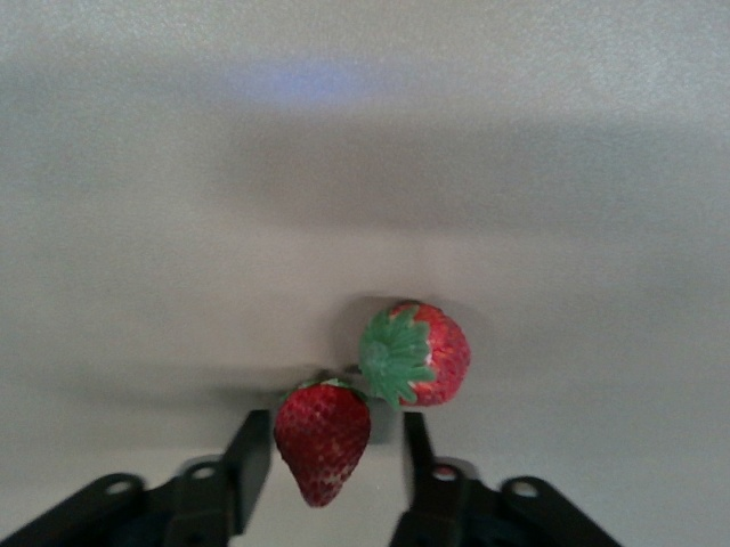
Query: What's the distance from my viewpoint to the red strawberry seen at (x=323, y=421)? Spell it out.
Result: one hundred thirty-five millimetres
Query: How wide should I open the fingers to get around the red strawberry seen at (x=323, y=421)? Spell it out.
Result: thirty millimetres
